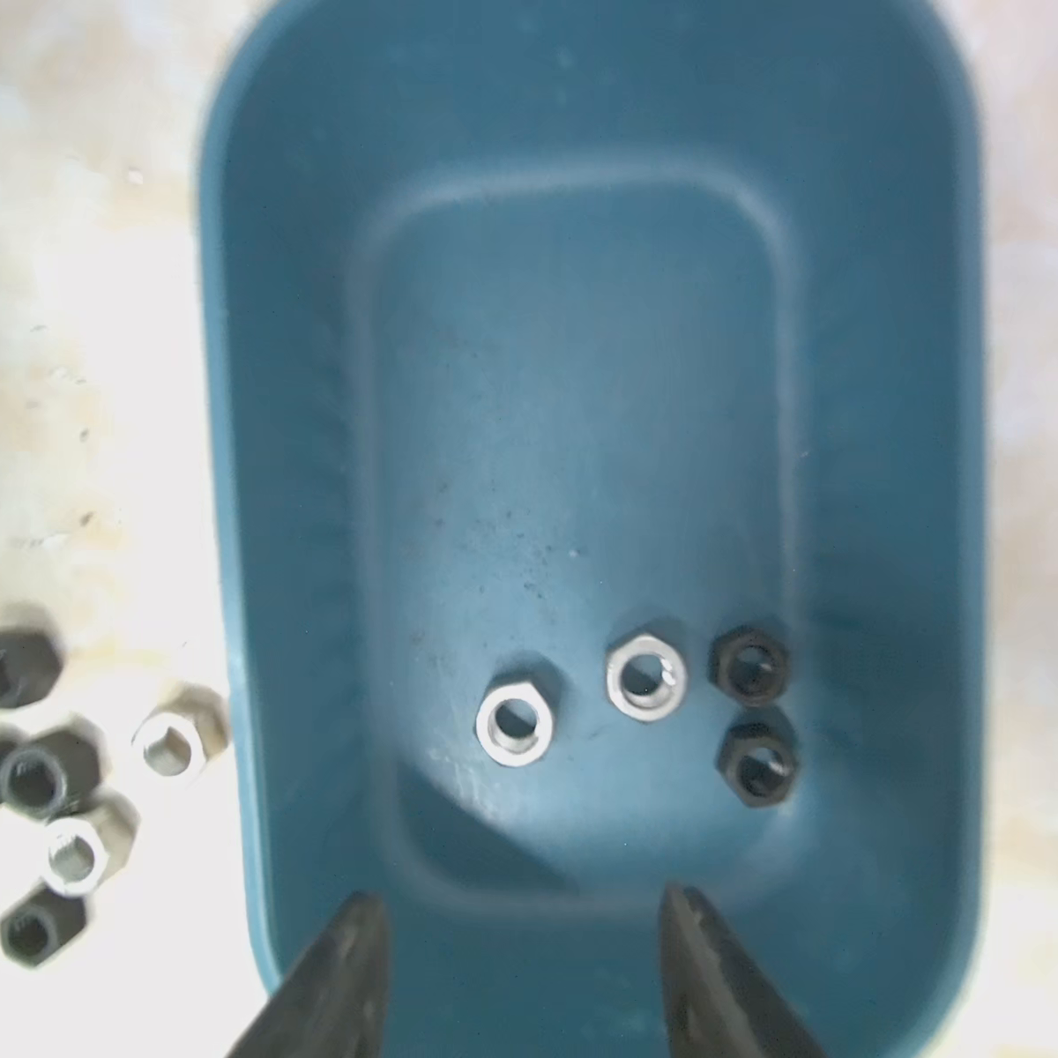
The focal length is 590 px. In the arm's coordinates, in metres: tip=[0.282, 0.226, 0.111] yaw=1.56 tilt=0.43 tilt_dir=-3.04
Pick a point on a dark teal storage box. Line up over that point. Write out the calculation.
Dark teal storage box: pixel (561, 367)
Spot straight below the gripper: (545, 727)
Gap right in the image ≈ 0.004 m
Gap up in the image ≈ 0.106 m
Image right, in the arm's axes = (cos(yaw), sin(yaw)) = (cos(1.56), sin(1.56)) = (0.011, 1.000)
Image up, in the arm's axes = (-sin(yaw), cos(yaw)) = (-1.000, 0.011)
Move = gap right · image right + gap up · image up = 0.004 · (0.011, 1.000) + 0.106 · (-1.000, 0.011) = (-0.106, 0.005) m
Goal = tip + move = (0.282, 0.226) + (-0.106, 0.005) = (0.176, 0.231) m
Length of the move = √((-0.106)² + 0.005²) = 0.106 m
Already lined up (within 0.02 m)? 0.106 ≥ 0.02, so no
